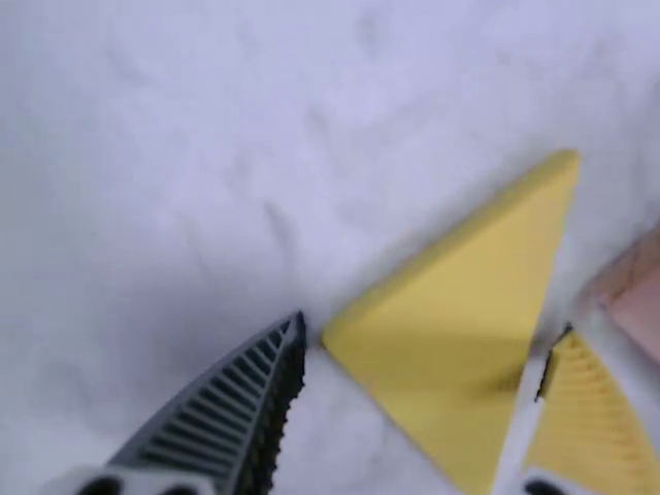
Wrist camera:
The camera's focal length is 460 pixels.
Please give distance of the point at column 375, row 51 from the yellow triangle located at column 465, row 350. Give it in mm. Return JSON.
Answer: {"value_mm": 70}
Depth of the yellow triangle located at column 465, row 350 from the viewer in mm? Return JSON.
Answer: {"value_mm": 111}
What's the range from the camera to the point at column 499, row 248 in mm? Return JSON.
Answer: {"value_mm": 101}
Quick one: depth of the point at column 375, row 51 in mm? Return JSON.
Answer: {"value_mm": 92}
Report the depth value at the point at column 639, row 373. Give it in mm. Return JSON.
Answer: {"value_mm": 119}
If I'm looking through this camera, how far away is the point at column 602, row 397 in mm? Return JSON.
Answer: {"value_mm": 97}
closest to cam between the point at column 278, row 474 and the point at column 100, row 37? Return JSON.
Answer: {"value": "point at column 100, row 37"}
